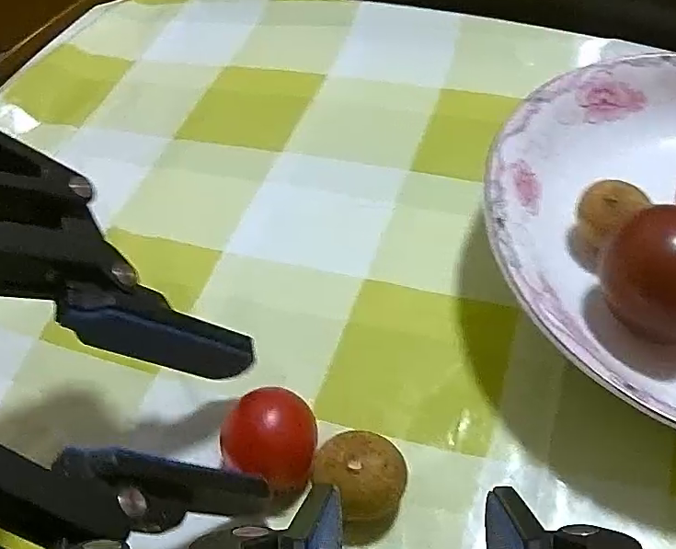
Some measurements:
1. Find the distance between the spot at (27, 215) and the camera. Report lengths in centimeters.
Around 15.9 cm.
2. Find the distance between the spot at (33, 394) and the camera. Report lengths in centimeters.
Around 22.3 cm.
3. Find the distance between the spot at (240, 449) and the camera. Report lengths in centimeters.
Around 18.2 cm.
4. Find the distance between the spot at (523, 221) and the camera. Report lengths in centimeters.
Around 21.5 cm.
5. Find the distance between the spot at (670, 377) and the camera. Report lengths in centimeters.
Around 18.4 cm.
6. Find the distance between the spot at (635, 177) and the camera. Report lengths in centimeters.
Around 24.1 cm.
